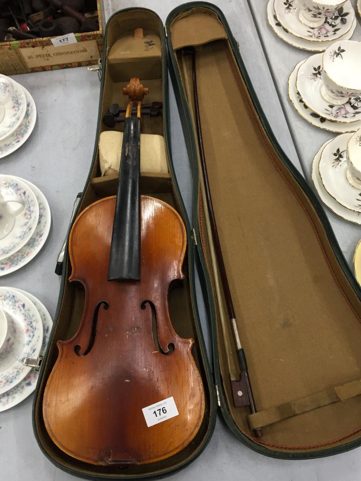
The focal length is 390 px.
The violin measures 0.196 meters across.
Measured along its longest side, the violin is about 0.570 meters.
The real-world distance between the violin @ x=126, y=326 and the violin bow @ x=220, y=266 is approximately 0.202 meters.
